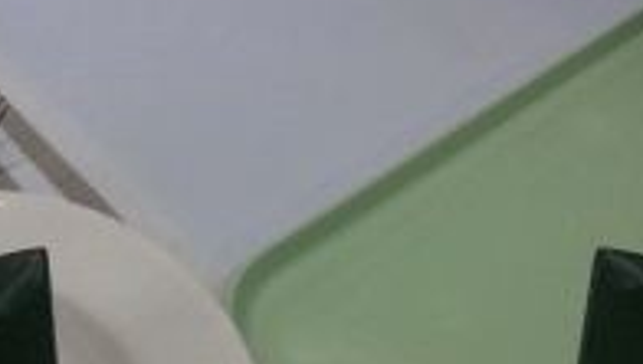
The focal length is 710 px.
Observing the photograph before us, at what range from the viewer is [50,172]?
0.987 feet

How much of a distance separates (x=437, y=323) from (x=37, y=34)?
0.854ft

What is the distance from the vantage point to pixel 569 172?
311 millimetres

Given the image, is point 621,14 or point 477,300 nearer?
point 477,300

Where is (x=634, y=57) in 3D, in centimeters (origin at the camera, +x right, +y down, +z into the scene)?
(15.4, -6.1, 37.2)

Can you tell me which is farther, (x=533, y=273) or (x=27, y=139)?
(x=27, y=139)

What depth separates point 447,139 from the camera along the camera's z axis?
309 millimetres

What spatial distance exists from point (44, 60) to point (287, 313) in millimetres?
199

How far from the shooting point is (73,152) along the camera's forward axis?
0.310 metres

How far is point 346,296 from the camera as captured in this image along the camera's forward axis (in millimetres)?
259

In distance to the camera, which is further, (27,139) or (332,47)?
(332,47)

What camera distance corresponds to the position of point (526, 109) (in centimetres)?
33.7

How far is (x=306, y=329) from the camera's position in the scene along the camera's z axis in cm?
24.6

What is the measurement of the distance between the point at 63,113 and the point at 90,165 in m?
0.040

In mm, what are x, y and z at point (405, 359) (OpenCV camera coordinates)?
(28, 60, 242)

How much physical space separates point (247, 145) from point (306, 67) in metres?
0.064

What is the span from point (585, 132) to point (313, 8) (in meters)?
0.160

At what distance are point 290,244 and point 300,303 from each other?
0.023m

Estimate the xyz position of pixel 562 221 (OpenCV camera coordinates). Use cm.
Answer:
(9.5, 1.6, 29.1)

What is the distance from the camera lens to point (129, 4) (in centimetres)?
39.8

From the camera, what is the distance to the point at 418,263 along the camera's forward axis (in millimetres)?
271

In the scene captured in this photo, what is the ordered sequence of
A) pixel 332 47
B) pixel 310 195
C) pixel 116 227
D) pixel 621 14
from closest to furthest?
pixel 116 227 < pixel 310 195 < pixel 332 47 < pixel 621 14

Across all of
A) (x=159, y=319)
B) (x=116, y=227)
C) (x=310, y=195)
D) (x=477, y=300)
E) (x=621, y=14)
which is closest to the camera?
(x=159, y=319)
